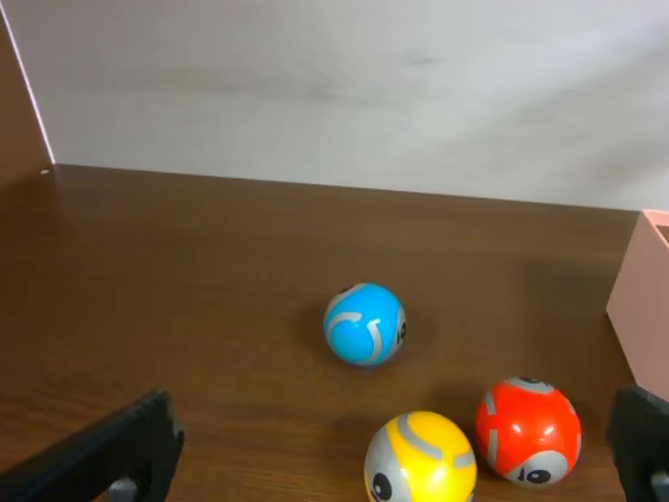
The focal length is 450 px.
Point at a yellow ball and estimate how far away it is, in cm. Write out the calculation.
Pixel: (420, 469)
Edge pixels: (367, 456), (473, 456)
Size in the image = 473 - 367 = 106 px
True size ≈ 5.5 cm
Depth = focal length * true size / size in the image = 450 * 5.5 / 106 = 23.3 cm
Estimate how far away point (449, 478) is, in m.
0.220
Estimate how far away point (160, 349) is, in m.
0.350
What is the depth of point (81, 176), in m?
0.641
